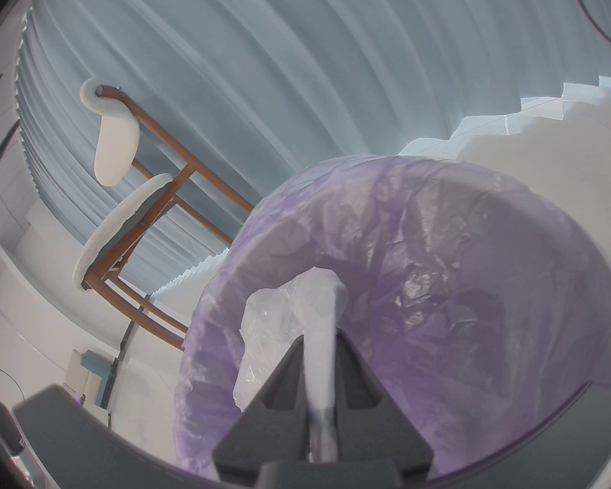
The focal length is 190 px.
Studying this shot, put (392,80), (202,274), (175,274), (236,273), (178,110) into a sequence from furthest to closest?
1. (175,274)
2. (202,274)
3. (178,110)
4. (392,80)
5. (236,273)

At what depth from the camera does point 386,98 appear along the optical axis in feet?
1.371

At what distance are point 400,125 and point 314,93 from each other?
266mm

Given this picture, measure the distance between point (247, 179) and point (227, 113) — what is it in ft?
0.721

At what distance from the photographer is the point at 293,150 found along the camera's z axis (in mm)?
524

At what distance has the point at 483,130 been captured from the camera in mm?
344

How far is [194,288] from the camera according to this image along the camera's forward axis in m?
1.105

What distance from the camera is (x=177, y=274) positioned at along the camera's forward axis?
1.503m

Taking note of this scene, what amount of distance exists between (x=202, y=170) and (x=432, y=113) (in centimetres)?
62.2

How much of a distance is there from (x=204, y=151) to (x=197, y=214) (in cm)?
28.4

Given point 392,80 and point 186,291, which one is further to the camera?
point 186,291

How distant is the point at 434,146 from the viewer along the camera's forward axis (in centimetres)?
44.8

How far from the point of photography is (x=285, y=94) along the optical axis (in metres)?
0.435

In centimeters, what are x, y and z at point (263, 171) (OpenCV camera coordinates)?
(-14.3, -24.2, 61.5)

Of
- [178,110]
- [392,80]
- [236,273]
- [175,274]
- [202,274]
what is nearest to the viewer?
[236,273]

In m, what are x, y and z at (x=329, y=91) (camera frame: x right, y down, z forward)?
(0.051, -0.357, 0.372)

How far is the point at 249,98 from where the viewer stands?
0.416 m

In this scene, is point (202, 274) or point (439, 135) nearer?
point (439, 135)

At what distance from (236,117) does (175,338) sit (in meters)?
0.617

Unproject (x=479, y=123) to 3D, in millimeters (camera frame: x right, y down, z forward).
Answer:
(488, -343, 355)

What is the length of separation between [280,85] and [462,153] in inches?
20.11

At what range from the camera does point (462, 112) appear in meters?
0.373

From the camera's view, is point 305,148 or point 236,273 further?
point 305,148
